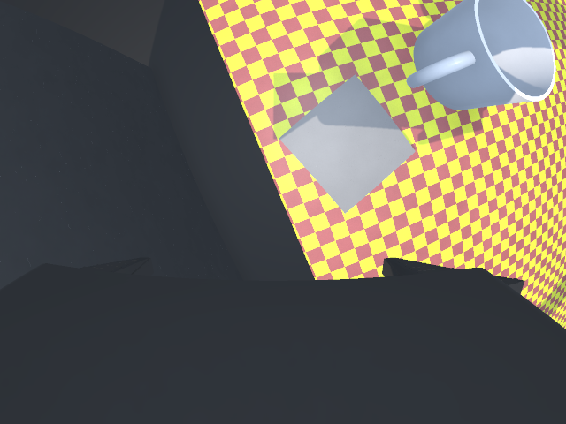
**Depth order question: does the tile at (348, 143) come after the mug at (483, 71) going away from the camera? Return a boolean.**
true

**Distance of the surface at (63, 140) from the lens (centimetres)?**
about 34.9 cm

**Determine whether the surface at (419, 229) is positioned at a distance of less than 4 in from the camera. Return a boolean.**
false

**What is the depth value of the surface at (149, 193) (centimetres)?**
about 60.3 cm

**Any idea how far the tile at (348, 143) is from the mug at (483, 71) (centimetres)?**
about 11.9 cm

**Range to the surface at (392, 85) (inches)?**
about 7.7 in

